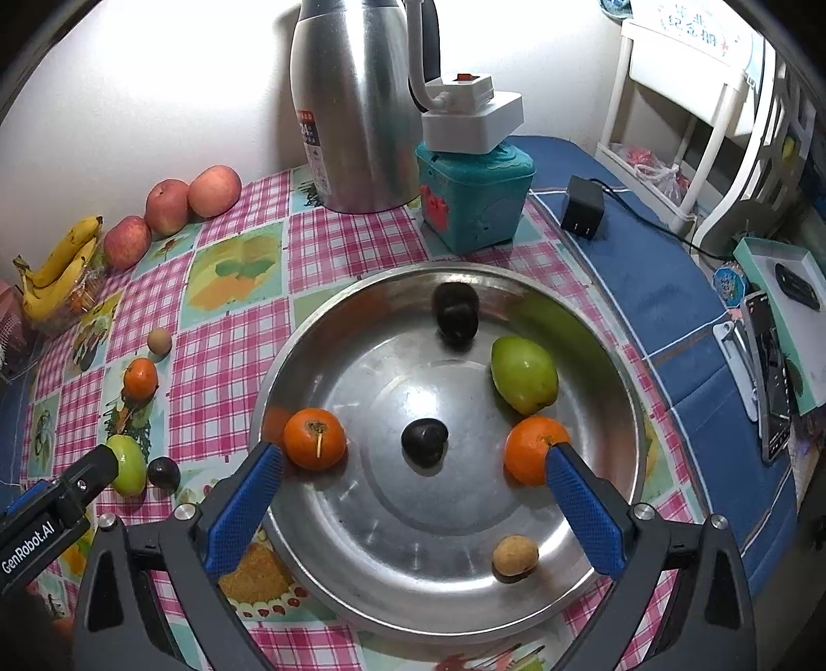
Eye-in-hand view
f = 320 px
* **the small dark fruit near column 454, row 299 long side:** 4 centimeters
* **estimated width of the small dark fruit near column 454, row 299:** 3 centimeters
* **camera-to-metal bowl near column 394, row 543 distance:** 16 centimeters
